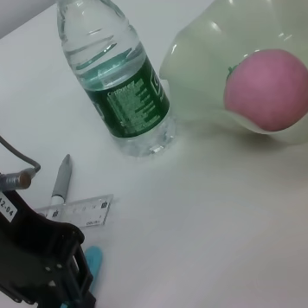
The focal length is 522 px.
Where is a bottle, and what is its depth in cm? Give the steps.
Location: (111, 68)
Opposite edges: (72, 72), (139, 39)
Size in the image = √((139 − 72)² + (72 − 39)²) = 75 px
Actual size ≈ 5.9 cm
Distance = focal length × actual size / size in the image = 522 × 5.9 / 75 = 41.1 cm
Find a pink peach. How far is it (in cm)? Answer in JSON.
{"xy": [268, 88], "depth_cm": 37.9}
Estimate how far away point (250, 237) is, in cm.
35.0
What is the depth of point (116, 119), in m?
0.430
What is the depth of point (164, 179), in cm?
42.6
